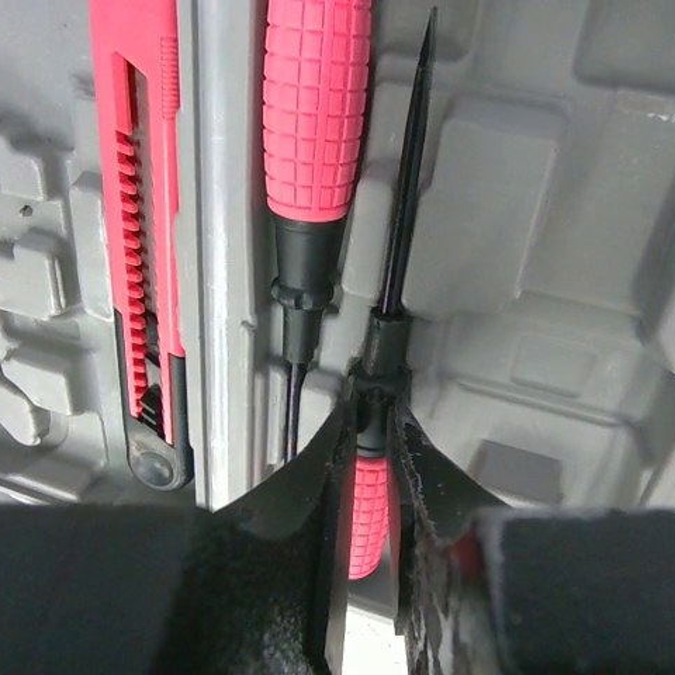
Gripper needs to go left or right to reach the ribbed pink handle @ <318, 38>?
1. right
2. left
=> 2.
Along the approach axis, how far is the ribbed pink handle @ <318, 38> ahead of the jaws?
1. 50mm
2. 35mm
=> 2.
